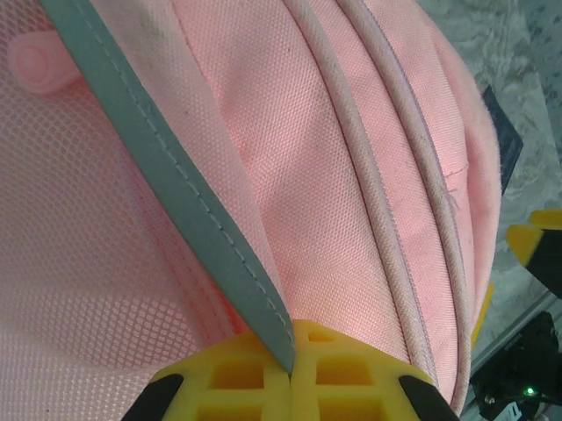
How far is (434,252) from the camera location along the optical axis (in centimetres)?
12.3

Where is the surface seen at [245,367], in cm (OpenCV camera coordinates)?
(-0.8, 3.2, 7.1)

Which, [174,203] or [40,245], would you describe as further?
[40,245]

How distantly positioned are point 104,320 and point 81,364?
13 millimetres

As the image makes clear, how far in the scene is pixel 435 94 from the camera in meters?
0.137

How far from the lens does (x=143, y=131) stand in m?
0.065

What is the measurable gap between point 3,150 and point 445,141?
0.144 m

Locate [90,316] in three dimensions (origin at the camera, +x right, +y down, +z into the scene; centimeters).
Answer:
(-5.0, 2.7, 8.7)

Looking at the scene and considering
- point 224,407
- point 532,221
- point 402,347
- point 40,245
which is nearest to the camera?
point 224,407

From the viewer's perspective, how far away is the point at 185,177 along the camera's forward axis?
6.5 cm

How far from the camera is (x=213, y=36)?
0.299ft

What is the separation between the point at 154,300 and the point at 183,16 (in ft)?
0.239

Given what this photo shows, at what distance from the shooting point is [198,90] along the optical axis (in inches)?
3.33

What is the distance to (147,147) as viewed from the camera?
65 mm

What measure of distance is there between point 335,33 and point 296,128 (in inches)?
1.42

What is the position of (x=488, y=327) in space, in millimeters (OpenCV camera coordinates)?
(293, 168, 492)

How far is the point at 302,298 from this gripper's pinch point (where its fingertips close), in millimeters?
13

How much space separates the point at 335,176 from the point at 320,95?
24mm

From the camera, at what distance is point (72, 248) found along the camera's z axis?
0.085 metres

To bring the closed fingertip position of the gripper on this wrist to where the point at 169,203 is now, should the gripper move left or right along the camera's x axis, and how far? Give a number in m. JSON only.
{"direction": "left", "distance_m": 0.023}

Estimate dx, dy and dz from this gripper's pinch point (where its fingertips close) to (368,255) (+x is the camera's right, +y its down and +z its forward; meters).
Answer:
(0.024, -0.022, 0.011)

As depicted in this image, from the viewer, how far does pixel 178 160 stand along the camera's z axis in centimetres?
6.5

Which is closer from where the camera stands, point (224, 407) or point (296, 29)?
point (224, 407)

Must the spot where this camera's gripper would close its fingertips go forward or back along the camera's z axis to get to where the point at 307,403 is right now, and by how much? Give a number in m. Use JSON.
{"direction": "back", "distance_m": 0.038}

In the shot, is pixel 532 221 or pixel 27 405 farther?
pixel 532 221

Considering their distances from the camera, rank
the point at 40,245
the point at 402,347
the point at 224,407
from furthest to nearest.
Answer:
the point at 402,347
the point at 40,245
the point at 224,407

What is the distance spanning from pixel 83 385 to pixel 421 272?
0.107 meters
